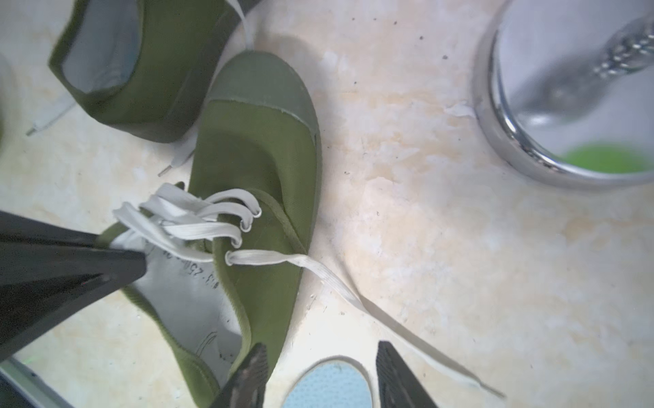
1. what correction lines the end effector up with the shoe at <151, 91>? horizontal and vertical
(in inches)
5.1 to the left, 3.5 up
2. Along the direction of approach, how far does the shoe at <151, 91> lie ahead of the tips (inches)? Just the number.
5.0
